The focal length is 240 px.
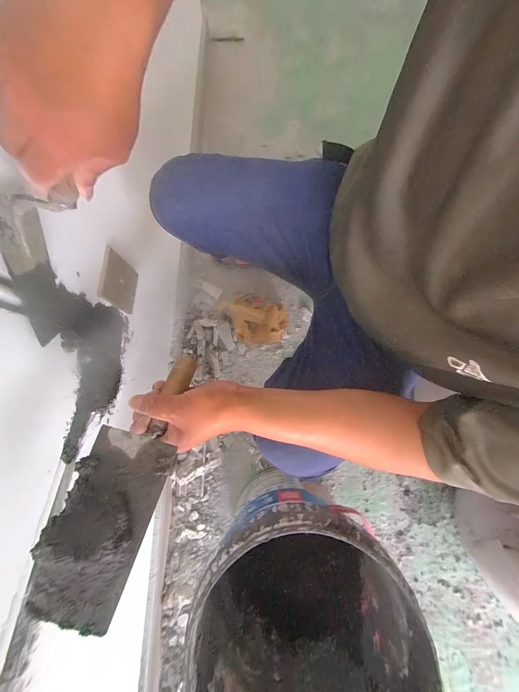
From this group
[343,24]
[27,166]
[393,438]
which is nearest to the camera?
[27,166]

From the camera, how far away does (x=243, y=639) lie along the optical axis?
1.372 feet

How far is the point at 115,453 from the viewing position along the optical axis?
0.744 ft

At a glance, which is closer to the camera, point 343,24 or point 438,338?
point 438,338

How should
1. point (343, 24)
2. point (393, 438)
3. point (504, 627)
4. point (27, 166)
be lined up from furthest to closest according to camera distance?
point (343, 24) → point (504, 627) → point (393, 438) → point (27, 166)

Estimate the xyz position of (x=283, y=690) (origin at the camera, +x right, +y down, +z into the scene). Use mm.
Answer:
(38, 550, 375)

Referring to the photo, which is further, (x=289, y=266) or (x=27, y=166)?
(x=289, y=266)

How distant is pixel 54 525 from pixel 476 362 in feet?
1.231

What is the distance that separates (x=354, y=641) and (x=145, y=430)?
0.528 metres

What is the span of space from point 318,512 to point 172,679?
0.631 meters

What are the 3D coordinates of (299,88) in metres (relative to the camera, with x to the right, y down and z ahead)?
(0.155, -1.003, 0.914)

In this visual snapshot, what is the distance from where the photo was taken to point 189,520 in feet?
2.065

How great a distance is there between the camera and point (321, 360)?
0.379 meters

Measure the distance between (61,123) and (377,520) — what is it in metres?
0.919

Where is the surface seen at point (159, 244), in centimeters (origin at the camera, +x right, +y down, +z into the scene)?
(-25.3, -25.9, 59.8)

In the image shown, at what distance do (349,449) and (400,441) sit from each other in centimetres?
5.5

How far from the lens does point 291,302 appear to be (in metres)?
0.765

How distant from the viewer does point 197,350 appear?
704mm

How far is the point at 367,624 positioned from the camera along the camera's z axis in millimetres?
418

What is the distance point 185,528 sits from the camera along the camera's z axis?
62.7 centimetres

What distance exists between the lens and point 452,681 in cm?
55.7

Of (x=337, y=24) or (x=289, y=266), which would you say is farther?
(x=337, y=24)

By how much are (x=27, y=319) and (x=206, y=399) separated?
0.717 feet
